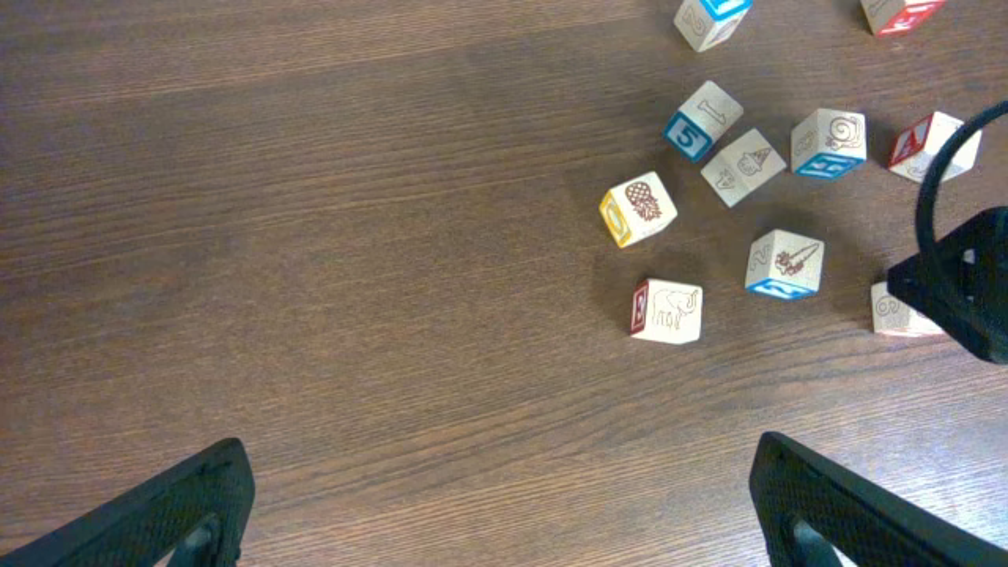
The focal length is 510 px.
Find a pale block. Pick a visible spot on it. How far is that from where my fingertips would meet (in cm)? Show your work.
Where the fingertips would meet: pixel (500, 466), depth ≈ 9.5 cm
Pale block: pixel (667, 317), depth ≈ 27.8 cm
Forward = object depth - fingertip depth = 27.8 - 9.5 = 18.3 cm
Right of the fingertips ≈ 8.9 cm
Down from the fingertips ≈ -1.6 cm
Distance = sqrt(forward^2 + right^2 + down^2) = sqrt(18.3^2 + 8.9^2 + (-1.6)^2) = 20.4 cm
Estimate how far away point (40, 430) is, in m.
0.28
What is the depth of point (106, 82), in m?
0.33
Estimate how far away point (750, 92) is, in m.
0.35
